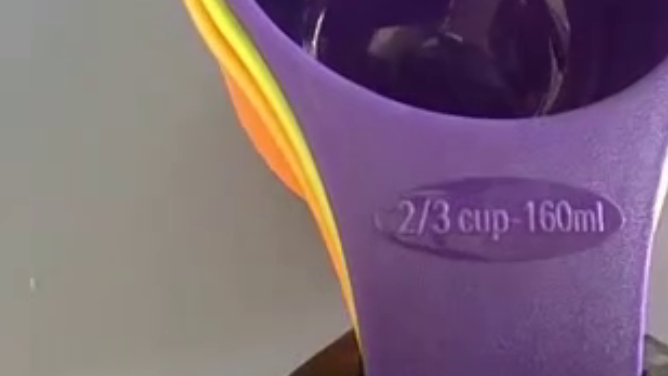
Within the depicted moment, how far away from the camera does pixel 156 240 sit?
0.162m

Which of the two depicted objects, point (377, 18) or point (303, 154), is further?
point (377, 18)

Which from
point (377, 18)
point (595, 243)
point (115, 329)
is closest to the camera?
point (595, 243)

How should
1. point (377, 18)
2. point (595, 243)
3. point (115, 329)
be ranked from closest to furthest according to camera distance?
point (595, 243) < point (377, 18) < point (115, 329)

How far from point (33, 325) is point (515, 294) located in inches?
4.62

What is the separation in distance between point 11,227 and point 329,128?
0.110 m

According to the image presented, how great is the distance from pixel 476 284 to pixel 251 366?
0.083 meters

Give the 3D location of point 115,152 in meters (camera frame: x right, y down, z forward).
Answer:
(-0.049, -0.008, 0.171)

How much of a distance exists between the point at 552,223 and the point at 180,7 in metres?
0.131

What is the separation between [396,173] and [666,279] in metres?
0.094

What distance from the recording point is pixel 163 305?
0.156 m

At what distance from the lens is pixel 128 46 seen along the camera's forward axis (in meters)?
0.180

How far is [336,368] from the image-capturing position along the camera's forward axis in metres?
0.084

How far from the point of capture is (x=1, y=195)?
17.0 cm

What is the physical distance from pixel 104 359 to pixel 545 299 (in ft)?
0.352

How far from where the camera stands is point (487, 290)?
78 mm

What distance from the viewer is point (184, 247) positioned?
16.0 centimetres

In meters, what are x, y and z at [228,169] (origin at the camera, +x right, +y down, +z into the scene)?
(-0.023, -0.004, 0.166)

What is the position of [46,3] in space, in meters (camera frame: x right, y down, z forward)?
(-0.069, -0.045, 0.187)

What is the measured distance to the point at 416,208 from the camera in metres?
0.080

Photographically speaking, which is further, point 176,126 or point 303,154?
point 176,126

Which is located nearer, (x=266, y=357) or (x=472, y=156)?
(x=472, y=156)

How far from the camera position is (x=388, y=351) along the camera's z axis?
0.259 feet
